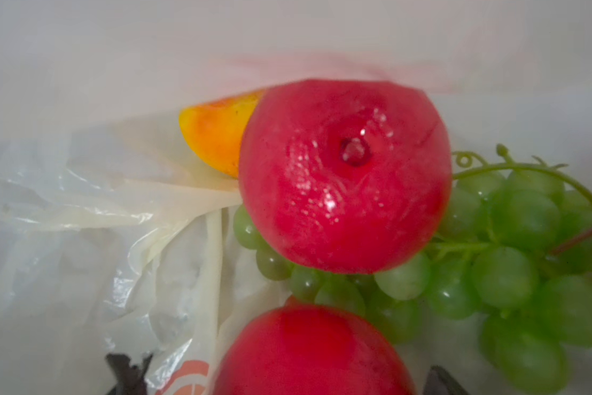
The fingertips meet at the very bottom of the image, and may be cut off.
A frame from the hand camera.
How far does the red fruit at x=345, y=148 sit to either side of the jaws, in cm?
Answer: 1.2 right
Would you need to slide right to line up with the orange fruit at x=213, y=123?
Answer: No.
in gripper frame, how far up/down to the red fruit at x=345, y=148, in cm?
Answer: 5.9 up
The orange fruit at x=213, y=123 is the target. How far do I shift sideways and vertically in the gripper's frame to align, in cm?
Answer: 3.1 left, 4.2 up
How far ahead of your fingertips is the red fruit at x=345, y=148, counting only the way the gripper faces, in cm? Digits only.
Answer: 1.1
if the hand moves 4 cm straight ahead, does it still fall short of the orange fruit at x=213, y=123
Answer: Yes.
